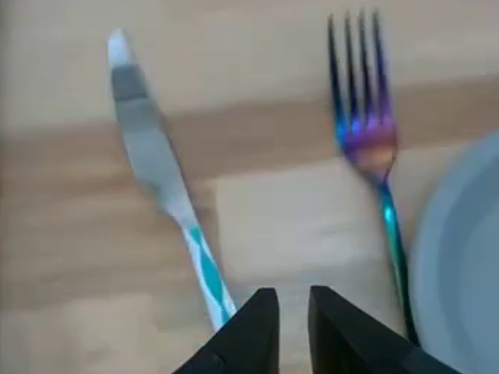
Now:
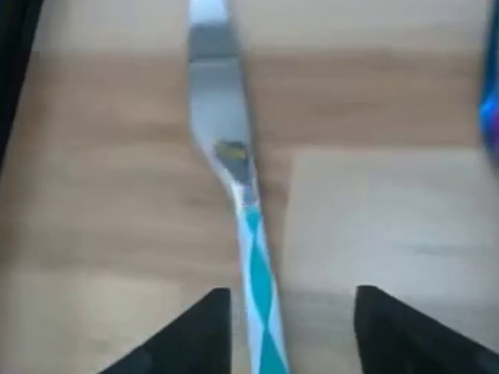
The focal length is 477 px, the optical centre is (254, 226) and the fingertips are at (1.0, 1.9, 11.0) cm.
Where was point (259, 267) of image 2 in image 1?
[209, 267]
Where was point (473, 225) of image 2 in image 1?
[346, 210]
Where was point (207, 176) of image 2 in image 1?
[152, 210]
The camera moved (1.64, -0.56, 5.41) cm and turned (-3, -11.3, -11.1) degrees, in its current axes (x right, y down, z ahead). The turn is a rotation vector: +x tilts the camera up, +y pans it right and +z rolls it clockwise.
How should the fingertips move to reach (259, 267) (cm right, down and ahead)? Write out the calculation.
Match in image 1: (209, 267)
Lens distortion: small
Corrected for the turn = (209, 267) rotated by (3, 11.3, 11.1) degrees = (298, 242)
Disparity in x = 298 − 259 = 39 px
Pixels from centre = 298 − 254 = 44 px
Depth = (focal length × move right − pixels from centre × move ahead) ÷ disparity = (477 × 1.64 − 44 × 5.41) ÷ 39 = (782.28 − 238.04) ÷ 39 = 544.24 ÷ 39 = 14.0 cm
Right of the camera = (x − centre x) × depth ÷ focal length = (259 − 254) × 14.0 ÷ 477 = 0.1 cm
Down from the camera = (y − centre y) × depth ÷ focal length = (267 − 226) × 14.0 ÷ 477 = 1.2 cm
Offset = (right, down, depth) − fingertips = (0.1, 1.2, 14.0) − (1.0, 1.9, 11.0) = (-0.9, -0.7, 3.0) cm
Between the fingers? no
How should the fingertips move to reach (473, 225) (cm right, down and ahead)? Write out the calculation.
Match in image 1: (346, 210)
Lens distortion: small, but there's too little parallax to triangulate reliably
Depth ≈ 13.7 cm
Right of the camera = (x − centre x) × depth ÷ focal length = (473 − 254) × 13.7 ÷ 477 = 6.3 cm
Down from the camera = (y − centre y) × depth ÷ focal length = (225 − 226) × 13.7 ÷ 477 = 0.0 cm
Offset = (right, down, depth) − fingertips = (6.3, 0.0, 13.7) − (1.0, 1.9, 11.0) = (5.3, -1.9, 2.7) cm
Between the fingers? no
